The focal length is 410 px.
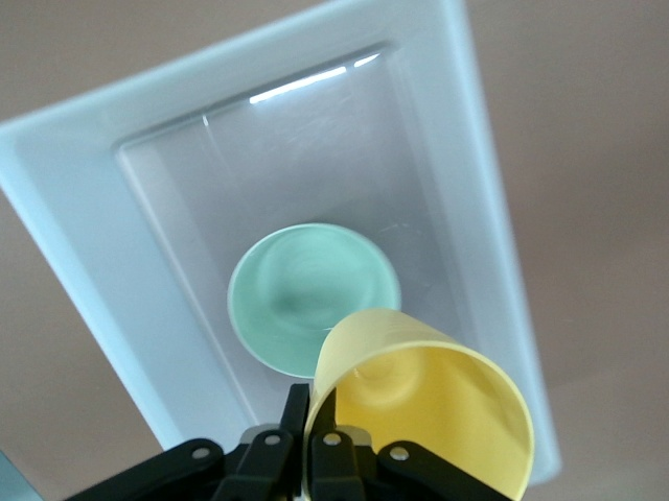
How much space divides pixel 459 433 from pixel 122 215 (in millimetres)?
262

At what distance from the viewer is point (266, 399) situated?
0.375m

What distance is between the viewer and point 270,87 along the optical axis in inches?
11.28

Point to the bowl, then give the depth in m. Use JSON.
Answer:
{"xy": [303, 297], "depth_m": 0.342}

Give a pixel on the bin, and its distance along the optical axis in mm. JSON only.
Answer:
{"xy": [84, 261], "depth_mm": 243}

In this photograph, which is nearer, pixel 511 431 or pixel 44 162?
pixel 511 431

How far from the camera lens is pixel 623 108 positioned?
0.297 metres

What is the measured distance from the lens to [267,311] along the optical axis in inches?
13.53

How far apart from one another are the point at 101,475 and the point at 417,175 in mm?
419

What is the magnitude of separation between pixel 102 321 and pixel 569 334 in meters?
0.372

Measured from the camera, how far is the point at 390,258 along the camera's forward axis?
13.08 inches

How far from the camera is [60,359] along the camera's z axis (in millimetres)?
354

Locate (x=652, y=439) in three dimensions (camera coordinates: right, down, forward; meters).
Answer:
(0.317, 0.186, 0.405)

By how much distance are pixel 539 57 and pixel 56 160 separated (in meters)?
0.324

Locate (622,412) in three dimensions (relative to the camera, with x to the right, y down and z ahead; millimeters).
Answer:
(279, 155, 393)

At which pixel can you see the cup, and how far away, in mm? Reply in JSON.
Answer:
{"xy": [439, 407], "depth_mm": 201}

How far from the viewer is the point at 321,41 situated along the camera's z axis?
264 millimetres

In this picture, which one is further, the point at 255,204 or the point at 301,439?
the point at 255,204

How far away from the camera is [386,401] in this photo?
0.221 metres

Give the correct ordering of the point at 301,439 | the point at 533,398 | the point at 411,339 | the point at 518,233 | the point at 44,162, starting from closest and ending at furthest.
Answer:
the point at 301,439 < the point at 411,339 < the point at 44,162 < the point at 533,398 < the point at 518,233
